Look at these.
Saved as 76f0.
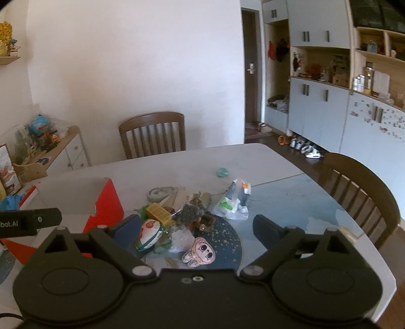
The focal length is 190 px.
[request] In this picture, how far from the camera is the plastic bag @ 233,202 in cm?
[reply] 36.6 centimeters
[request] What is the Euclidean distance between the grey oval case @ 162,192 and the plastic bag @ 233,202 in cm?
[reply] 17.2 centimeters
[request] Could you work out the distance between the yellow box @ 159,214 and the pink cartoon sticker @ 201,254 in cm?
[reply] 11.6 centimeters
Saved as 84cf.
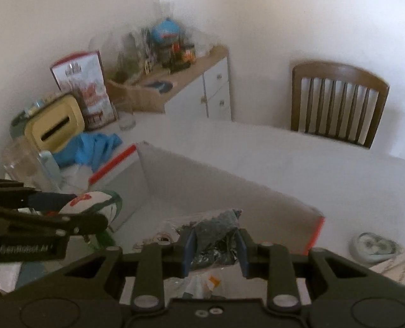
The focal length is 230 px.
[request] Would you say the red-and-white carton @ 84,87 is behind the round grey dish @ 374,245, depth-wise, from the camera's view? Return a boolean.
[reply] true
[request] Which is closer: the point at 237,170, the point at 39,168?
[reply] the point at 39,168
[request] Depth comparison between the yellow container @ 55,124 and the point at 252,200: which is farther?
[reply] the yellow container @ 55,124
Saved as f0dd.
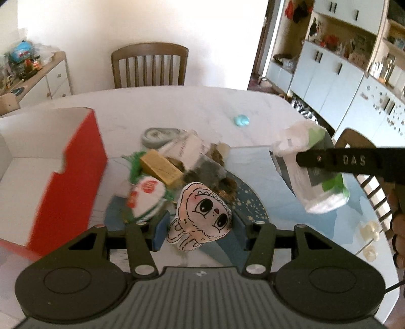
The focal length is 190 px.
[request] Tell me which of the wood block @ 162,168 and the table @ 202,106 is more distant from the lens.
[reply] the table
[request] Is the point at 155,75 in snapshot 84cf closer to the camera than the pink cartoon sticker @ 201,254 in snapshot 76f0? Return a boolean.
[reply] false
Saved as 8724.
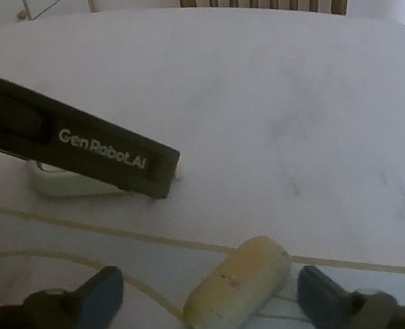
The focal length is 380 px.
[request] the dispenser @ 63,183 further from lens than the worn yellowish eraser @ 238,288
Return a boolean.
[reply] true
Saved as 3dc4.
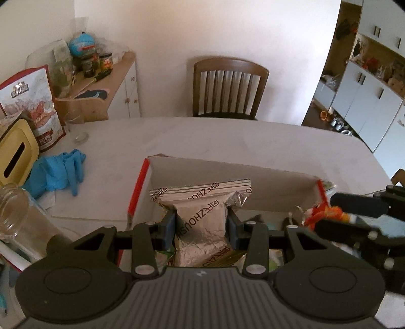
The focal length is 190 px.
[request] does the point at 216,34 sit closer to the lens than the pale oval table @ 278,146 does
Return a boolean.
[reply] false
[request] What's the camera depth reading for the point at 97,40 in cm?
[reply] 68.2 centimeters
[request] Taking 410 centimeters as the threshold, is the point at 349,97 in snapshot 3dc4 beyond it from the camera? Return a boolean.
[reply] false
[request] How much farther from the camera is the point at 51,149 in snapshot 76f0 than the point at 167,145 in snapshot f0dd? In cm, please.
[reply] 46.1 centimeters
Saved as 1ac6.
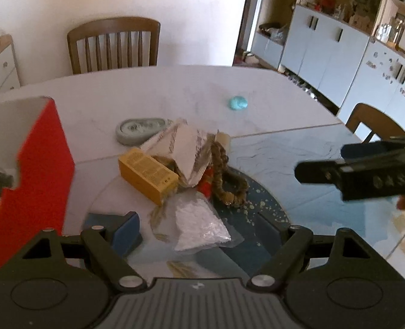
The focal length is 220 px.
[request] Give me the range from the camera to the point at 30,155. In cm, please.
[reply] 14.1 centimeters
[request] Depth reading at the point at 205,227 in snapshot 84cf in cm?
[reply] 12.3 centimeters
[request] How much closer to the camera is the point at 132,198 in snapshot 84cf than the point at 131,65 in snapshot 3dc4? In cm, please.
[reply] 41.7 centimeters
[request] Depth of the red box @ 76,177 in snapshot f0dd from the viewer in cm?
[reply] 18.7 centimeters
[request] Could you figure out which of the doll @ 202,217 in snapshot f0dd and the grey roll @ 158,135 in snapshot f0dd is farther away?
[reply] the grey roll
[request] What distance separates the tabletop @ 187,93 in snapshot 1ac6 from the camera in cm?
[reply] 40.2 centimeters
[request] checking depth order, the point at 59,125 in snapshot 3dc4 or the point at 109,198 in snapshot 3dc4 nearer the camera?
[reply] the point at 109,198 in snapshot 3dc4
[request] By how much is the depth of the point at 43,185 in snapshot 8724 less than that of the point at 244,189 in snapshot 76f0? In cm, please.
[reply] 20.8 centimeters
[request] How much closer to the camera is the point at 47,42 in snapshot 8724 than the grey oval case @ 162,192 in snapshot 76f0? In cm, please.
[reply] 6.5 centimeters
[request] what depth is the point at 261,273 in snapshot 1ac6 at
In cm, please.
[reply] 6.4 centimeters
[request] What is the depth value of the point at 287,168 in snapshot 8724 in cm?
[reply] 19.3 centimeters
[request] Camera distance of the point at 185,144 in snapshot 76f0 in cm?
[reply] 130.9 centimeters
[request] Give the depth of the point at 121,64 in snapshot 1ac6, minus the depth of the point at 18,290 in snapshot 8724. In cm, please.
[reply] 78.6 centimeters
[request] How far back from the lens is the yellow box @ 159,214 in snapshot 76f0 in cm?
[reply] 35.7 centimeters
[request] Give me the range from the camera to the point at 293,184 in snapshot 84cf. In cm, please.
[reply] 36.2 centimeters
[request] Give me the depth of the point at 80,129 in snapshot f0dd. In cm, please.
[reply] 19.1 centimeters
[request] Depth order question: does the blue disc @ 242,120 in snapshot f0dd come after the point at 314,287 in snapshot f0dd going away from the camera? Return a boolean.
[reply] true
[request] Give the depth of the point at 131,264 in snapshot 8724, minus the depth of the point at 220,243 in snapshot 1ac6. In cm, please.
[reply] -4.8 centimeters
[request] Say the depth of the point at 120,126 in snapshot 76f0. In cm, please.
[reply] 102.0 centimeters
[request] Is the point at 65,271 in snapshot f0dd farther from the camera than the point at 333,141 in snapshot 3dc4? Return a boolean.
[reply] false
